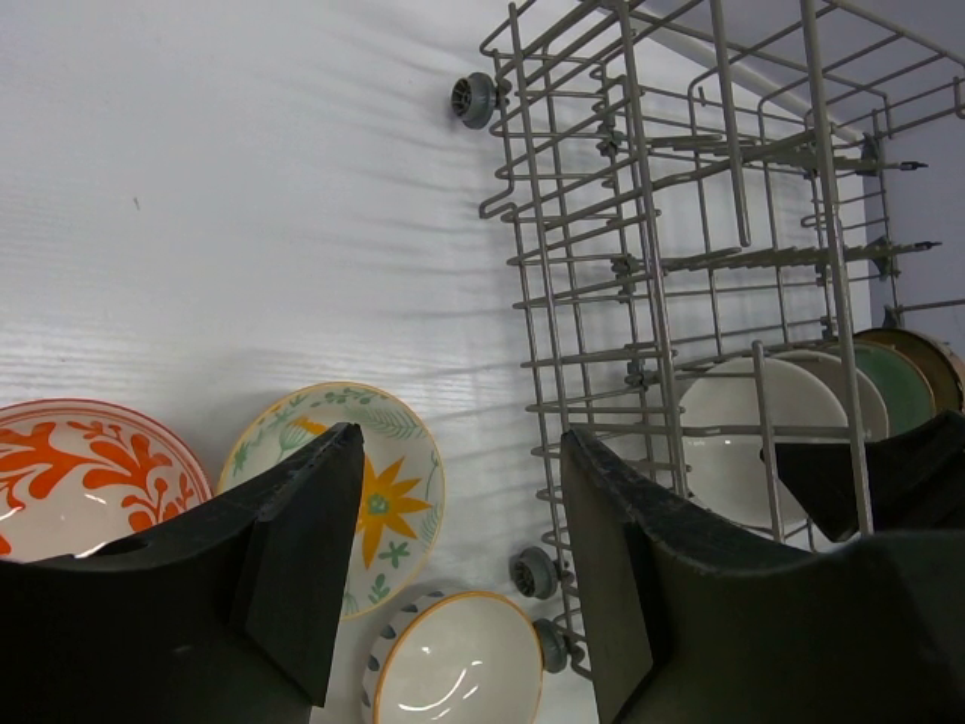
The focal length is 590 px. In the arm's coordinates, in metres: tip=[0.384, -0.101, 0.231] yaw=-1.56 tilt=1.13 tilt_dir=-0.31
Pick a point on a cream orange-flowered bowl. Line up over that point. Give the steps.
Cream orange-flowered bowl: pixel (92, 471)
Spot straight below the gripper: (263, 446)
Gap right in the picture ≈ -0.079 m
Gap up in the picture ≈ -0.012 m
Picture right, in the arm's axes = (cos(yaw), sin(yaw)) = (cos(-1.56), sin(-1.56)) = (0.011, -1.000)
Picture up, in the arm's axes = (-sin(yaw), cos(yaw)) = (1.000, 0.011)
Move = gap right × picture right + gap up × picture up = -0.079 × (0.011, -1.000) + (-0.012) × (1.000, 0.011) = (-0.013, 0.079) m
New position = tip + move = (0.384, -0.101) + (-0.013, 0.079) = (0.371, -0.022) m
Distance to move = √((-0.013)² + 0.079²) = 0.080 m
Lined up to begin with (within 0.02 m)? 0.080 ≥ 0.02, so no
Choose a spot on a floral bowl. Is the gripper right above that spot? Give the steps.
Floral bowl: pixel (403, 493)
Spot straight below the gripper: (263, 446)
Gap right in the picture ≈ 0.073 m
Gap up in the picture ≈ -0.028 m
Picture right, in the arm's axes = (cos(yaw), sin(yaw)) = (cos(-1.56), sin(-1.56)) = (0.011, -1.000)
Picture up, in the arm's axes = (-sin(yaw), cos(yaw)) = (1.000, 0.011)
Move = gap right × picture right + gap up × picture up = 0.073 × (0.011, -1.000) + (-0.028) × (1.000, 0.011) = (-0.027, -0.073) m
New position = tip + move = (0.384, -0.101) + (-0.027, -0.073) = (0.357, -0.174) m
Distance to move = √((-0.027)² + (-0.073)²) = 0.078 m
Lined up (within 0.02 m)? 0.078 ≥ 0.02, so no
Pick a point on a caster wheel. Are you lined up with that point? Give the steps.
Caster wheel: pixel (534, 573)
Spot straight below the gripper: (263, 446)
Gap right in the picture ≈ 0.176 m
Gap up in the picture ≈ -0.086 m
Picture right, in the arm's axes = (cos(yaw), sin(yaw)) = (cos(-1.56), sin(-1.56)) = (0.011, -1.000)
Picture up, in the arm's axes = (-sin(yaw), cos(yaw)) = (1.000, 0.011)
Move = gap right × picture right + gap up × picture up = 0.176 × (0.011, -1.000) + (-0.086) × (1.000, 0.011) = (-0.084, -0.177) m
New position = tip + move = (0.384, -0.101) + (-0.084, -0.177) = (0.300, -0.278) m
Distance to move = √((-0.084)² + (-0.177)²) = 0.196 m
Lined up (within 0.02 m)? 0.196 ≥ 0.02, so no
